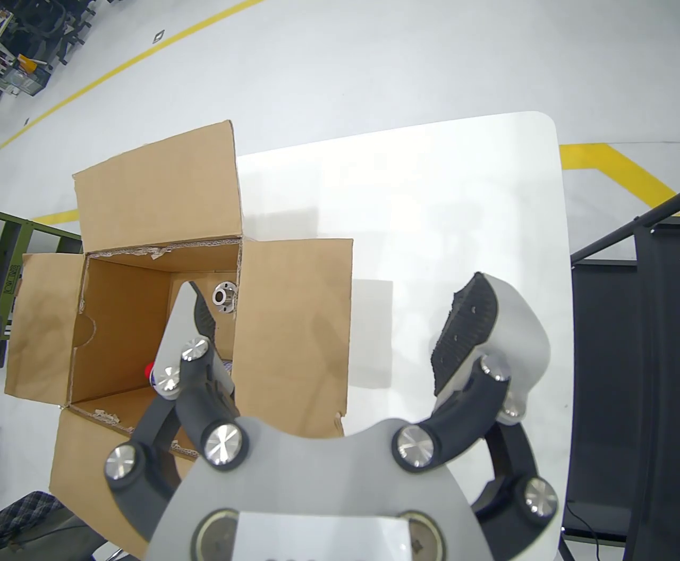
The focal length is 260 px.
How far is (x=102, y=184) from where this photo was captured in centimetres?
34.0

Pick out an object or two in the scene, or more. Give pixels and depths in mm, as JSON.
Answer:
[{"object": "small metal flange", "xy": [223, 296], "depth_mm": 428}]

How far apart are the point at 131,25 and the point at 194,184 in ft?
11.514

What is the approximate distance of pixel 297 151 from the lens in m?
0.460

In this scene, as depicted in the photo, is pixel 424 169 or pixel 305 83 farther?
pixel 305 83

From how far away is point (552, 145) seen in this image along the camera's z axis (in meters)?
0.311

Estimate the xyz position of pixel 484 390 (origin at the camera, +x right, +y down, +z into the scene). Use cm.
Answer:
(4.0, 3.0, 6.3)

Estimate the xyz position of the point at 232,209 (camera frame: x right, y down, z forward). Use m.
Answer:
(-0.103, -0.068, 0.272)

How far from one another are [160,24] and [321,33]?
1758 mm

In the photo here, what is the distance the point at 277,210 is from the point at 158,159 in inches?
7.71

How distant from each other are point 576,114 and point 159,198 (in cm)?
135.6

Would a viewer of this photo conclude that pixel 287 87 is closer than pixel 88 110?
Yes

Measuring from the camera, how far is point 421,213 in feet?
1.197

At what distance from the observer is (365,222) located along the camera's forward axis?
0.395 m

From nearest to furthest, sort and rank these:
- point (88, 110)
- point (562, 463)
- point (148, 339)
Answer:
point (562, 463)
point (148, 339)
point (88, 110)

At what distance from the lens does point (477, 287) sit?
85 mm

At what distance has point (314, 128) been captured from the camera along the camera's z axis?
122.9 cm

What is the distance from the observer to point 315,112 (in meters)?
1.245
